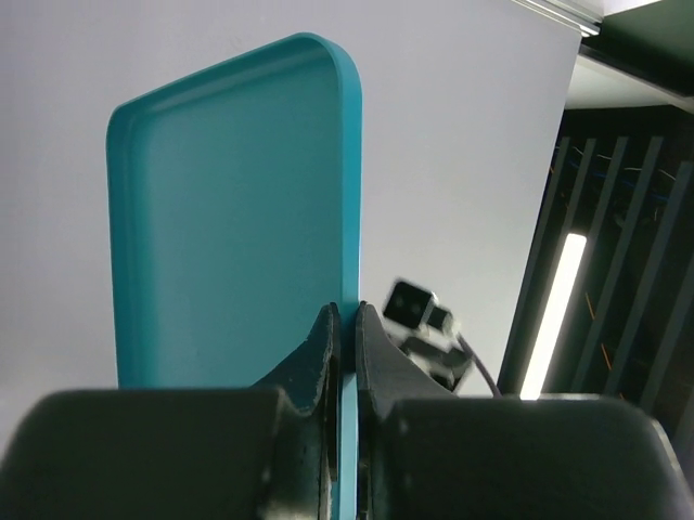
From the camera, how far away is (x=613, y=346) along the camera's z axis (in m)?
2.25

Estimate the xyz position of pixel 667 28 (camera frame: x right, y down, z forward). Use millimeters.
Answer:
(906, -673, 1215)

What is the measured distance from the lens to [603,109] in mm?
2232

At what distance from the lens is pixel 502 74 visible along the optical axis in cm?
77.9

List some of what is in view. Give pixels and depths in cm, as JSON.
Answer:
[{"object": "lid", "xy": [238, 217], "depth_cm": 21.1}]

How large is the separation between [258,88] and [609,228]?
251.5 centimetres

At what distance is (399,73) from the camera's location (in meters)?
0.69

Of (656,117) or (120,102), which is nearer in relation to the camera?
(120,102)

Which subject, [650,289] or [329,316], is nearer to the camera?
[329,316]

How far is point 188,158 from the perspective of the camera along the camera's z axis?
23.5 centimetres

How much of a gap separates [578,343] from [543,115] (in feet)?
6.76

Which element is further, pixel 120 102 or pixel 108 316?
pixel 108 316

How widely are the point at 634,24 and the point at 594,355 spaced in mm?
1687

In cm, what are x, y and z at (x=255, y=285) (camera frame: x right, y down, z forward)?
(-4.7, 1.1, 20.5)

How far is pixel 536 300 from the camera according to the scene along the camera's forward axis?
8.885 feet

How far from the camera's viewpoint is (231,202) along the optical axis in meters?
0.21

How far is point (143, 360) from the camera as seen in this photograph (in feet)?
0.92

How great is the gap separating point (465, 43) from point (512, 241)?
40.2cm
